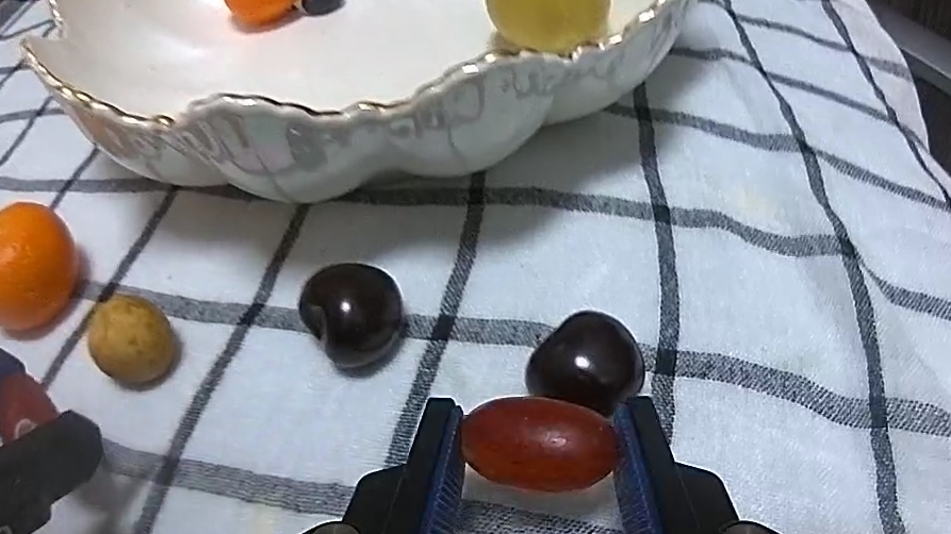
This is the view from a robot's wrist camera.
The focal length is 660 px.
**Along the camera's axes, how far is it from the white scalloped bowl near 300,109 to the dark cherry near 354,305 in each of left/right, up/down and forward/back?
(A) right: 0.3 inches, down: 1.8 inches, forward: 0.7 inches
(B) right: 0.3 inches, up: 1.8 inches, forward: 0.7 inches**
A

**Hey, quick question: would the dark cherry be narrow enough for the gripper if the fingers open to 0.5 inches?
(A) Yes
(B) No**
B

